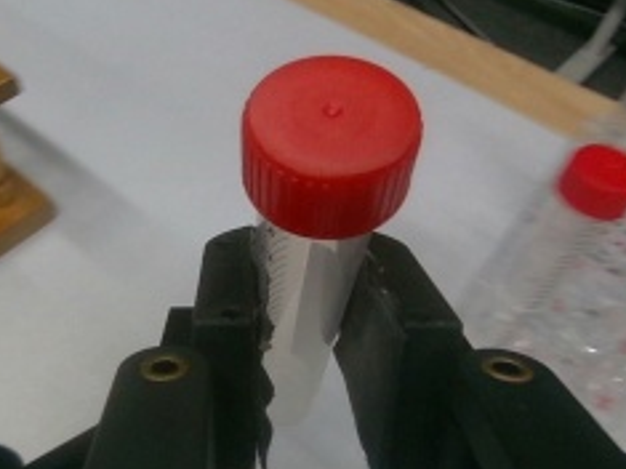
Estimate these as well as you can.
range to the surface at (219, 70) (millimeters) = 381
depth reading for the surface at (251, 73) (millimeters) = 384
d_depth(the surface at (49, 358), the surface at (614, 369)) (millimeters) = 41
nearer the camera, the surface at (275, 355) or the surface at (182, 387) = surface at (182, 387)
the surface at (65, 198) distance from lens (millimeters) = 293
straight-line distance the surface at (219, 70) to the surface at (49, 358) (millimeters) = 223
